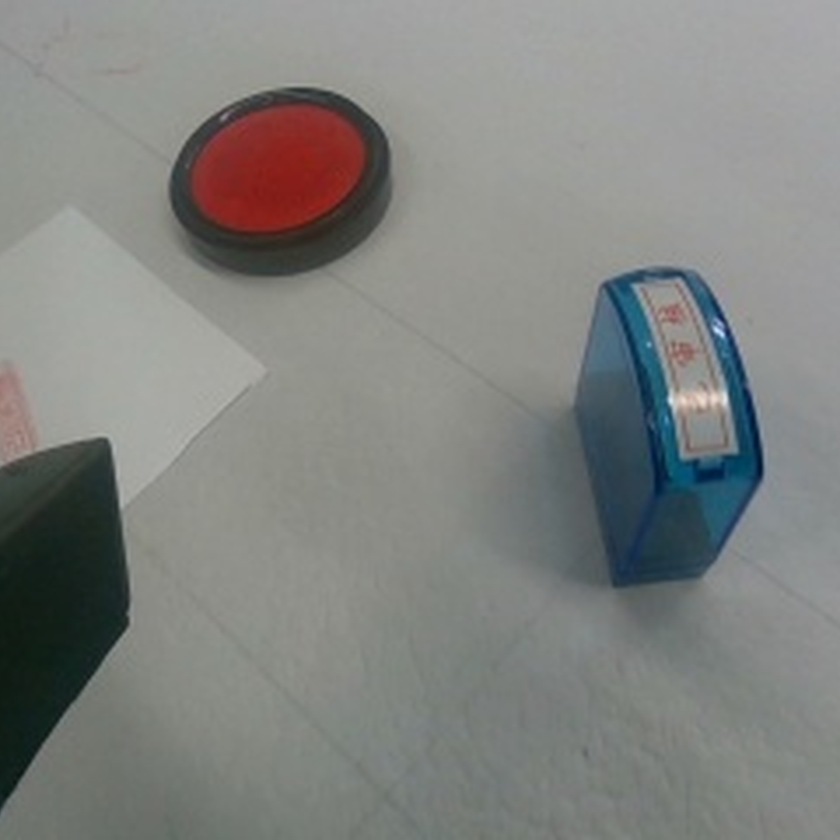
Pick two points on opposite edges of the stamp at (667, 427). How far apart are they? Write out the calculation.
True size ≈ 6.7 cm
Endpoints: (633, 271), (700, 572)
Size in pixels = √((700 − 633)² + (572 − 271)²) = 308 px
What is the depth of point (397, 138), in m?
0.26
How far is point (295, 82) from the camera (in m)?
0.27
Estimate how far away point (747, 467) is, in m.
0.13
